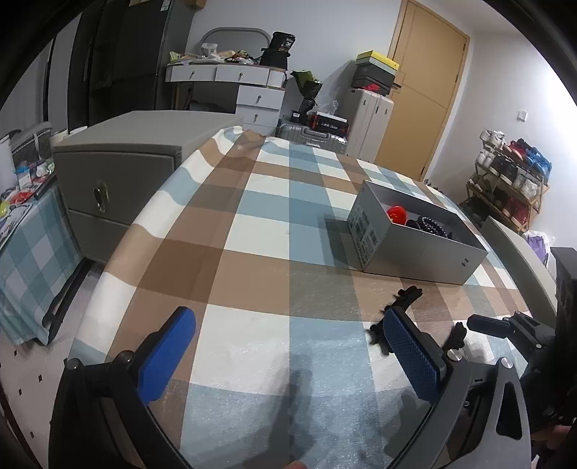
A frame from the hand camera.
Between pixel (125, 119) and pixel (251, 82), the more distant from the lens is pixel (251, 82).
Seen from the camera, of pixel (256, 75) and pixel (198, 94) the further one is pixel (198, 94).
The camera sees pixel (187, 361) at a depth of twelve centimetres.
